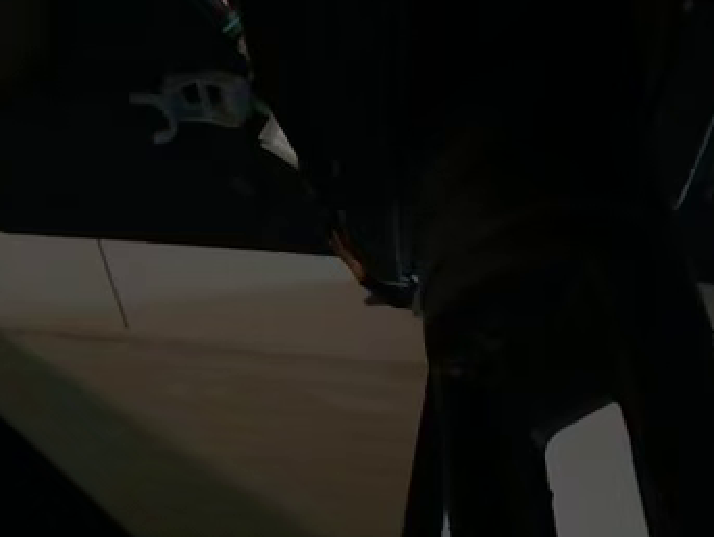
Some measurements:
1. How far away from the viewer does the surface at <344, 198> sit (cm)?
The z-distance from the camera to the surface at <344, 198> is 7.6cm.
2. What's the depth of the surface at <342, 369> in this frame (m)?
The surface at <342, 369> lies at roughly 0.726m from the camera.
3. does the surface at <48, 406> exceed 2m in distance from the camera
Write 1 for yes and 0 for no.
0
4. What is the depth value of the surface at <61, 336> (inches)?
The estimated depth of the surface at <61, 336> from the camera is 30.6in.
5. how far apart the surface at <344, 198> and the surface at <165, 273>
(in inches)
distance from the surface at <344, 198> to the surface at <165, 273> is roughly 25.5in
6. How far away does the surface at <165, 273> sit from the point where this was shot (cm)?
The surface at <165, 273> is at a depth of 70.3cm.
